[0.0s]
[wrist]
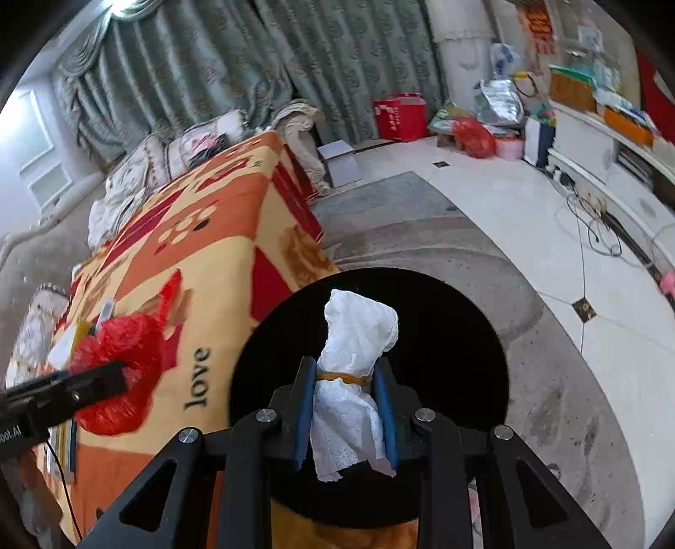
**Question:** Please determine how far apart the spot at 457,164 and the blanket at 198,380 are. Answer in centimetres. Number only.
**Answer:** 159.8

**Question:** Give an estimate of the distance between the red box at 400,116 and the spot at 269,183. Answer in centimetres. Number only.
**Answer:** 159.7

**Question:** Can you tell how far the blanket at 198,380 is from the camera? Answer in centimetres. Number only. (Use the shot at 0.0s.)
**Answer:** 18.3

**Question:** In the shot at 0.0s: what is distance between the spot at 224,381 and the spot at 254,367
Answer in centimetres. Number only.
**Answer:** 2.9

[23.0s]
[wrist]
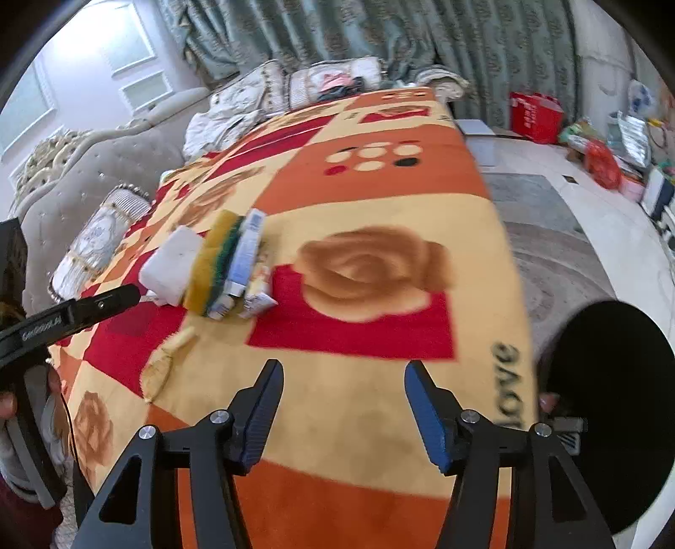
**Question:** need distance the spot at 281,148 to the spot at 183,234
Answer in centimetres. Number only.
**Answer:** 37.2

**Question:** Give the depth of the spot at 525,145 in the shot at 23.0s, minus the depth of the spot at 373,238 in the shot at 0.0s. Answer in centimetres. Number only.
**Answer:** 18.2

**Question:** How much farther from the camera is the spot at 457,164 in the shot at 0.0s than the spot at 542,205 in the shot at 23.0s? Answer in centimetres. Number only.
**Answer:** 42.5

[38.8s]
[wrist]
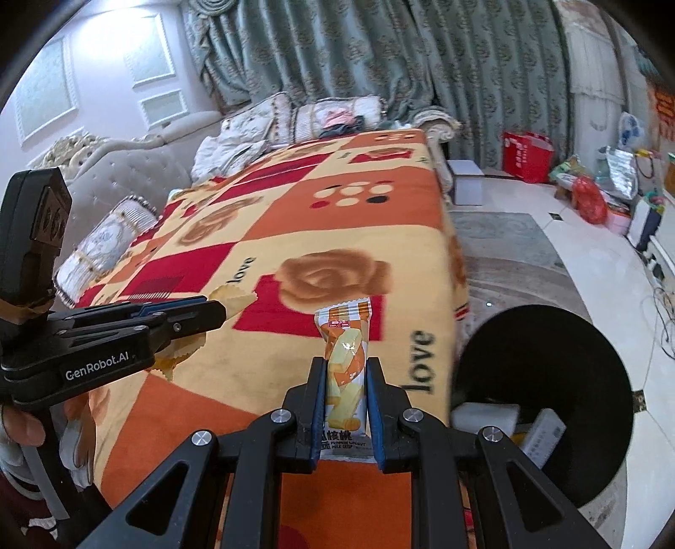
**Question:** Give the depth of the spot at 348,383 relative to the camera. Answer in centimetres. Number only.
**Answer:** 10.8

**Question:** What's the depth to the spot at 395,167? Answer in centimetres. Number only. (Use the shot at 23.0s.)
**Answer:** 31.1

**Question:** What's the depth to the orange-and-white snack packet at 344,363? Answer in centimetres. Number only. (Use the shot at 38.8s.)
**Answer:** 11.4

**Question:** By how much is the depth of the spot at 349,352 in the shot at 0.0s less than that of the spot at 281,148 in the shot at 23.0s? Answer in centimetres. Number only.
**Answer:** 40.3

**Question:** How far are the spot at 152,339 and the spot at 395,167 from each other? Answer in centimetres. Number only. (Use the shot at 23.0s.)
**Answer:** 37.9

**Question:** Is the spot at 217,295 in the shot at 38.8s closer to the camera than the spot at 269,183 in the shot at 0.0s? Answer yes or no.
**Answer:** yes

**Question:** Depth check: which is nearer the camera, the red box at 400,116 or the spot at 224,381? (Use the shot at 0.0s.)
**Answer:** spot at 224,381

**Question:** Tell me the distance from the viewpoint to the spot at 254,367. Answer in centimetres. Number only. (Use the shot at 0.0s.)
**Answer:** 20.2

